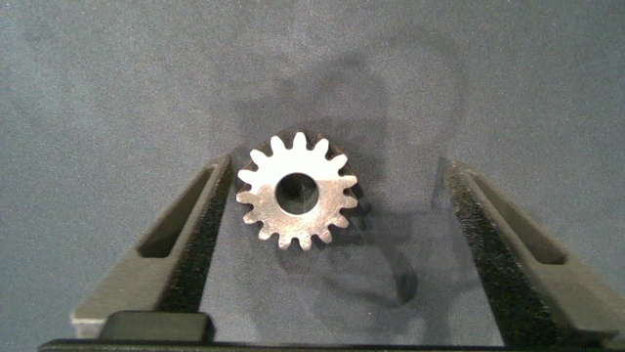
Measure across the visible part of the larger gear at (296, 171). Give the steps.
Physical size ≈ 3.6 cm
Edge pixels: (296, 133), (296, 238)
Apparent size = 238 − 133 = 105 px
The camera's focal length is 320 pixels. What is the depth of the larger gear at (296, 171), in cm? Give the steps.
Depth = focal length × physical size / apparent size = 320 × 3.6 / 105 = 11.0 cm
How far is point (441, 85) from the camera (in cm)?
13.0
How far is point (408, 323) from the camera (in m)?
0.152
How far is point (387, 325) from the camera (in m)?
0.152
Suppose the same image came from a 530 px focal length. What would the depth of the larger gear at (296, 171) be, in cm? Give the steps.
Depth = focal length × physical size / apparent size = 530 × 3.6 / 105 = 18.2 cm
